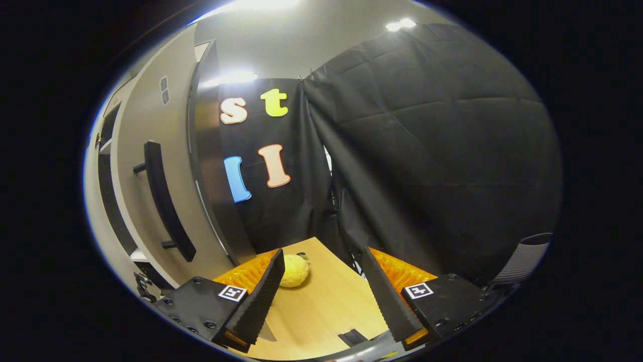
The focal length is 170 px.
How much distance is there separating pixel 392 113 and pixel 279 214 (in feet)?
3.160

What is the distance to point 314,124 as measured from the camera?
111.5 centimetres

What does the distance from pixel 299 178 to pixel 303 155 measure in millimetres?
196

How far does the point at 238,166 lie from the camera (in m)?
0.873

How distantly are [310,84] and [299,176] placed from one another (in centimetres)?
87.4

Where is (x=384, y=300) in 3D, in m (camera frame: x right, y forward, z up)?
(0.041, 0.073, -0.086)

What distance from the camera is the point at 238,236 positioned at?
450 millimetres

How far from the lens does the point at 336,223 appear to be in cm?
107.5

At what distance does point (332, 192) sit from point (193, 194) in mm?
918

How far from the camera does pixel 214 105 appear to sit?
1.401 ft

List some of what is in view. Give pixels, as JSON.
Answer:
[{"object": "desk", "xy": [321, 306]}]

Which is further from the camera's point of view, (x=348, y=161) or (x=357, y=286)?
(x=348, y=161)

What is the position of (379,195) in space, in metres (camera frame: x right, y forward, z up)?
(0.289, 0.771, -0.064)

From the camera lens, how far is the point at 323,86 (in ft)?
3.171

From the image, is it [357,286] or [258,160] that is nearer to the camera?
[357,286]

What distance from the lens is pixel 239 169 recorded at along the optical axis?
2.869 feet

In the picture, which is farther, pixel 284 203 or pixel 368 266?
pixel 284 203

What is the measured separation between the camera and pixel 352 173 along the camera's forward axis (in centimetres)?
88.9
